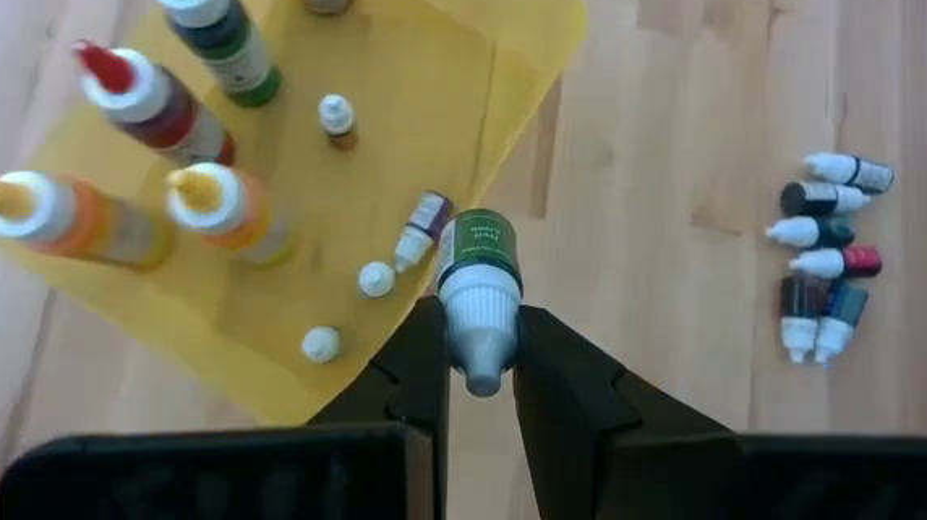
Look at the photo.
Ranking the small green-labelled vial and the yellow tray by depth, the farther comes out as the yellow tray.
